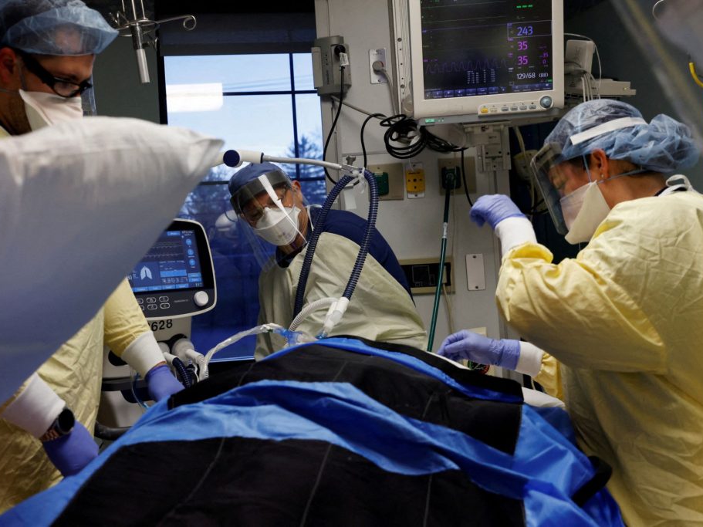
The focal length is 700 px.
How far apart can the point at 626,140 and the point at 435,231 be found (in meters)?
1.61

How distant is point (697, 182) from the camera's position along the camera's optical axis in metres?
2.86

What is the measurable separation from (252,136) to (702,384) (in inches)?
129

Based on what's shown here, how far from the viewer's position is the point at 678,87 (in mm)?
2473

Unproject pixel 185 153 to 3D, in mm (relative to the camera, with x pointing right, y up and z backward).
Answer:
(-158, 105, -674)

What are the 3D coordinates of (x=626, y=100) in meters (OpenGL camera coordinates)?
(1.34, 0.79, -3.40)

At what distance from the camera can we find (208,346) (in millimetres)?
4231

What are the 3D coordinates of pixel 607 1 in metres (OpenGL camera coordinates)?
(1.23, 1.26, -3.36)

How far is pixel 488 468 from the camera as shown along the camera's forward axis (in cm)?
113

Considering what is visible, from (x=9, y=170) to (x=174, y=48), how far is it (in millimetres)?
3753

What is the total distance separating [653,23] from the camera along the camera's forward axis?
1377mm

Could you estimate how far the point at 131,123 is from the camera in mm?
649

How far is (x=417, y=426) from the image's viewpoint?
1.20 metres

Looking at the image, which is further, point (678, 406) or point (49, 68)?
point (49, 68)

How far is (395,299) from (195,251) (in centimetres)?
69

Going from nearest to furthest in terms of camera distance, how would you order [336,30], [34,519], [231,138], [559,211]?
[34,519], [559,211], [336,30], [231,138]

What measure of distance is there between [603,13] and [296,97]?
1735 mm

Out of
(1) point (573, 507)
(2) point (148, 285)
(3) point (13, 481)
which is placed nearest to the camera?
(1) point (573, 507)

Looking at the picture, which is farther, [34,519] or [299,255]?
[299,255]

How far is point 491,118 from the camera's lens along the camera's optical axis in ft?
8.51

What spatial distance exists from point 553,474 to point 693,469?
0.25 m

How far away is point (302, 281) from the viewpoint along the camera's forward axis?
2.26 metres

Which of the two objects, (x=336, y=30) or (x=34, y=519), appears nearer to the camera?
(x=34, y=519)
